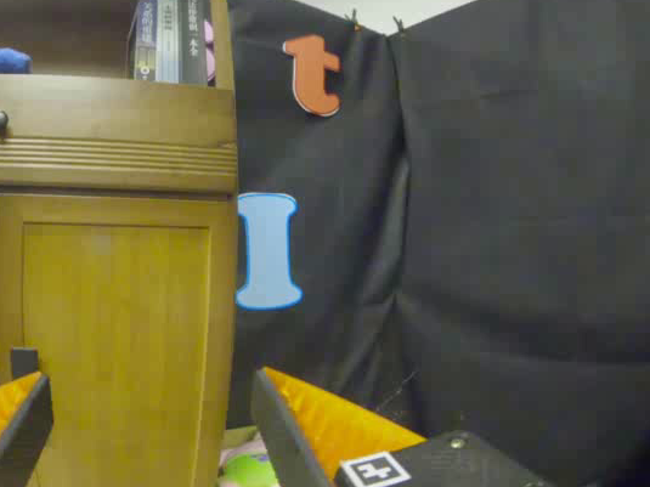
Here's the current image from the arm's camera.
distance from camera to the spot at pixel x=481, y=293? Depth: 101.4 cm.
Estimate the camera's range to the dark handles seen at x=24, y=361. Roughly 29.7 cm from the viewpoint.
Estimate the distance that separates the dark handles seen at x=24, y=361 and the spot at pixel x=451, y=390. The distance is about 107.1 cm.
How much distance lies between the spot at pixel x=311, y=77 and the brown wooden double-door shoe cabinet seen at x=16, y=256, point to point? About 99.0 cm apart.
